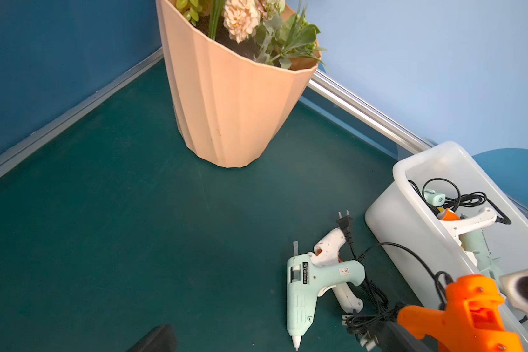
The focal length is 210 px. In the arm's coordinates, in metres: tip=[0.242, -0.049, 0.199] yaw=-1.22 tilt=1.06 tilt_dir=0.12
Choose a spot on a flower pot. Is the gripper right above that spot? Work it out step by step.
Flower pot: at (235, 97)
Going straight down, the gripper lands at: (217, 338)
Error right in the picture ≈ -0.033 m (measured parallel to the ground, though from here the point appears right of the landing spot)
Error up in the picture ≈ 0.205 m
Picture right, in the arm's axes = (cos(yaw), sin(yaw)) = (cos(-1.22), sin(-1.22)) = (0.344, -0.939)
Picture up, in the arm's axes = (-sin(yaw), cos(yaw)) = (0.939, 0.344)
Move = error right × picture right + error up × picture up = -0.033 × (0.344, -0.939) + 0.205 × (0.939, 0.344) = (0.181, 0.102) m
Target = tip + move = (0.242, -0.049) + (0.181, 0.102) = (0.423, 0.053) m
Length of the move = √(0.181² + 0.102²) = 0.208 m
Lined up (within 0.02 m)? 0.208 ≥ 0.02, so no
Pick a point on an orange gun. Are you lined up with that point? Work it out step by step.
Orange gun: at (478, 347)
Going straight down, the gripper lands at: (217, 338)
Error right in the picture ≈ 0.159 m
Error up in the picture ≈ -0.008 m
Picture right, in the arm's axes = (cos(yaw), sin(yaw)) = (cos(-1.22), sin(-1.22)) = (0.344, -0.939)
Picture up, in the arm's axes = (-sin(yaw), cos(yaw)) = (0.939, 0.344)
Move = error right × picture right + error up × picture up = 0.159 × (0.344, -0.939) + (-0.008) × (0.939, 0.344) = (0.047, -0.152) m
Target = tip + move = (0.242, -0.049) + (0.047, -0.152) = (0.289, -0.201) m
Length of the move = √(0.047² + (-0.152)²) = 0.159 m
Lined up (within 0.02 m)? 0.159 ≥ 0.02, so no
